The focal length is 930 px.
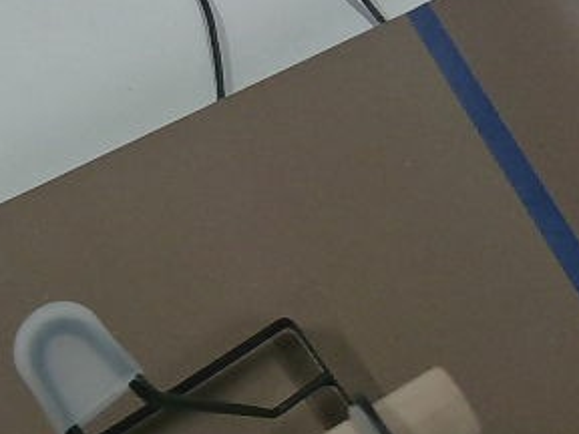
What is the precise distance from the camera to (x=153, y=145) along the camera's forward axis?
377 millimetres

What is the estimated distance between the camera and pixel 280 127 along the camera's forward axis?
0.374 metres

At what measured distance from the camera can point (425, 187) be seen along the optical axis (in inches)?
14.22

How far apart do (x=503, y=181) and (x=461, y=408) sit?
0.213 meters

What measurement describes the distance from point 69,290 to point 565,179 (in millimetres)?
195

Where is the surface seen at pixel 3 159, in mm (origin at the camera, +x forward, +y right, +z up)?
(497, -154, 31)

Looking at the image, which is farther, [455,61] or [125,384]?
[455,61]

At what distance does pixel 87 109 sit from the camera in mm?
502

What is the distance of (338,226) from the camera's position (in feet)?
1.180

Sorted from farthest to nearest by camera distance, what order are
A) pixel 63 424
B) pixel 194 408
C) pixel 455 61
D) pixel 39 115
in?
pixel 39 115
pixel 455 61
pixel 194 408
pixel 63 424

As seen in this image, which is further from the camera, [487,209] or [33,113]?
[33,113]

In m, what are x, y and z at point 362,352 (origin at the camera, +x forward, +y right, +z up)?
(0.343, 0.027, -0.050)

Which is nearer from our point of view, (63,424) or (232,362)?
(63,424)

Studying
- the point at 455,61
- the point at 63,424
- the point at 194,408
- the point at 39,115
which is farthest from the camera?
the point at 39,115

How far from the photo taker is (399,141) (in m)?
0.368

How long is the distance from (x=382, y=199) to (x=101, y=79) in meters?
0.213

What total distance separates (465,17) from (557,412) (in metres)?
0.159

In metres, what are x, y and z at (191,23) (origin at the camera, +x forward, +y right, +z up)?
(0.513, -0.054, 0.107)

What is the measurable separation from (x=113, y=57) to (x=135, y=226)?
0.174 meters

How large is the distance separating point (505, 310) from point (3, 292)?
19.3cm

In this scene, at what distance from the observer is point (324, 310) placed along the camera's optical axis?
350 millimetres

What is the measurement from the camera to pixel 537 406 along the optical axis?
13.06 inches

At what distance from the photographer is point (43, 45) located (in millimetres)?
518
